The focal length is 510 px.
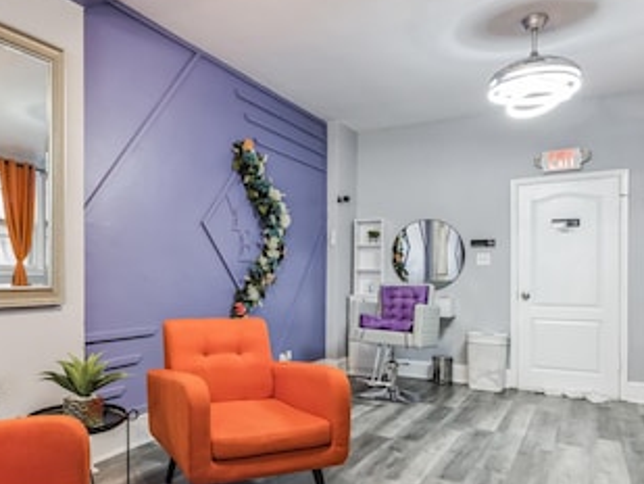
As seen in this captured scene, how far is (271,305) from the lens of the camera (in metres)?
4.44

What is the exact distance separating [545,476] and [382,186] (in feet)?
11.6

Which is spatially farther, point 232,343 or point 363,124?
point 363,124

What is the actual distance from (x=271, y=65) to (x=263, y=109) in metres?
0.50

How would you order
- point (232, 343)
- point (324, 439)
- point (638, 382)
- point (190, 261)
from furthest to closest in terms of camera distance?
point (638, 382)
point (190, 261)
point (232, 343)
point (324, 439)

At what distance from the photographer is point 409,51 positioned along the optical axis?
3866mm

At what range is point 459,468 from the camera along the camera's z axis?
2958mm

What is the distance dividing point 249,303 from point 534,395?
279cm

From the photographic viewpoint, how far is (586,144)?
16.9ft

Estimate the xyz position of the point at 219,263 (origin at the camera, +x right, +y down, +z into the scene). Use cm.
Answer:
(-80, 17, 375)

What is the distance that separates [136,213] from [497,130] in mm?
3789

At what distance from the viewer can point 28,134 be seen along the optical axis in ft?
7.55

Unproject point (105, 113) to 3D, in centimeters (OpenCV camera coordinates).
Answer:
(-127, -74, 282)

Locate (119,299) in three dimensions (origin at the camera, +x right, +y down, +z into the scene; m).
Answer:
(-1.23, 0.35, 2.86)

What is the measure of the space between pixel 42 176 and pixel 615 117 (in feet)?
15.6

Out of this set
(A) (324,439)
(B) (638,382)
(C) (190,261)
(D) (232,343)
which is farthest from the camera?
(B) (638,382)

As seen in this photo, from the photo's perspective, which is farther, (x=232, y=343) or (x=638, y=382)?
(x=638, y=382)

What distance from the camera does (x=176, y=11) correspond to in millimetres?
3065

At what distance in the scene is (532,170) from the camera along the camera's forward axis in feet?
17.4

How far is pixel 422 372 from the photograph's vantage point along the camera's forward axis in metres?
5.48

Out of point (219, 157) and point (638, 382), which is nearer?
point (219, 157)

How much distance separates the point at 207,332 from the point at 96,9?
1933 mm

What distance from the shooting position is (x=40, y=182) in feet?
7.64
